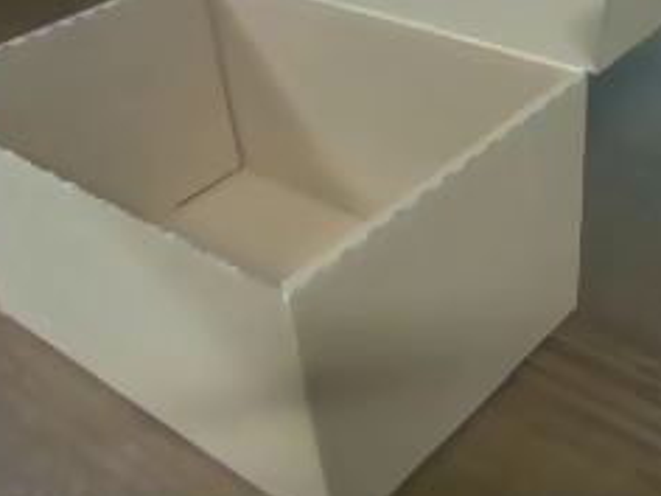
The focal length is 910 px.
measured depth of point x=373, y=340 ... 25 cm.
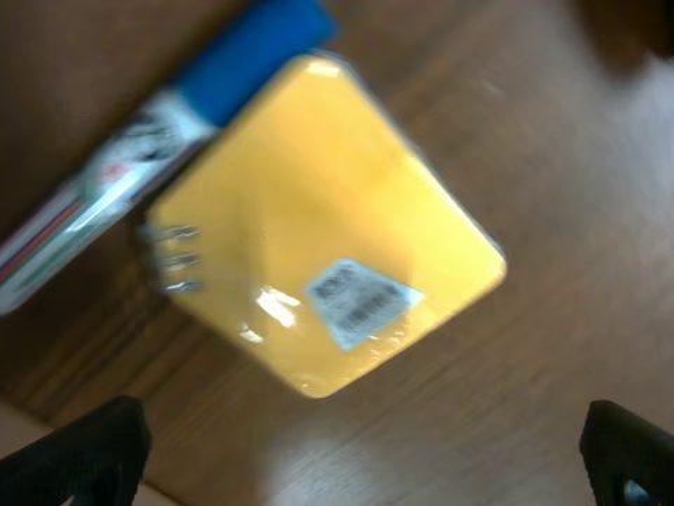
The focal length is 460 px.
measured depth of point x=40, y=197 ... 14 cm.
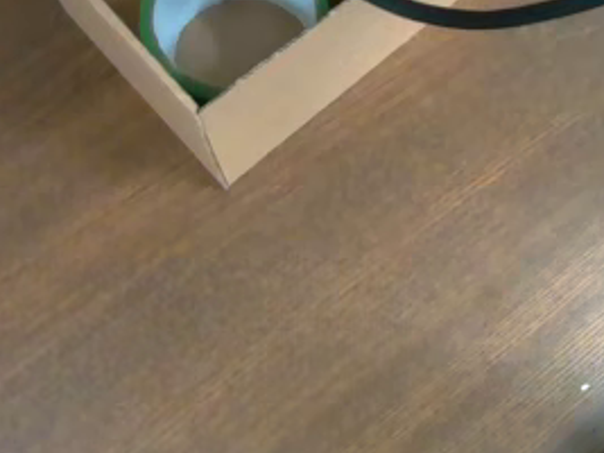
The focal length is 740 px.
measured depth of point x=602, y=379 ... 36 cm.
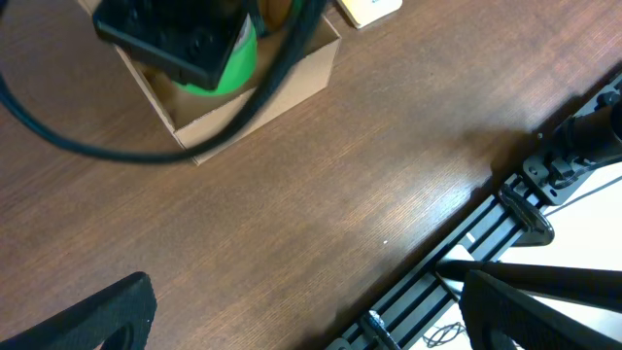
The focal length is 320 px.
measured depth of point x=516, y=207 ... 38 cm.
